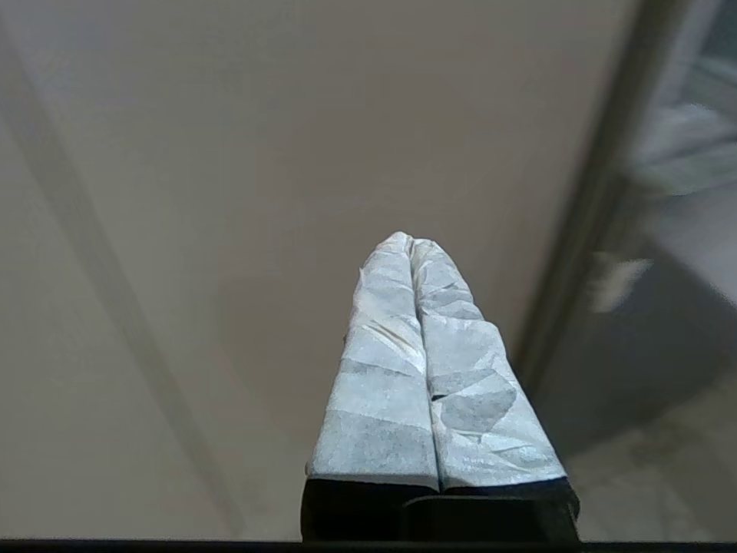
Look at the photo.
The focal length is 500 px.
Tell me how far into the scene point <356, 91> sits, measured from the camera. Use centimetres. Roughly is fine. About 37 cm.
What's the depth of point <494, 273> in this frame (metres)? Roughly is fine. Roughly 0.60 m.
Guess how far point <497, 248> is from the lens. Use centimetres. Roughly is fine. Looks like 57 cm.
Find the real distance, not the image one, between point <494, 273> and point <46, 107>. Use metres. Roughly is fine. Around 0.47 m.
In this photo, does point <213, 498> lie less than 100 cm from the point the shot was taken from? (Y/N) Y
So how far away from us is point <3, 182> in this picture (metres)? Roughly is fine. Point <3, 182> sits about 0.30 m away.
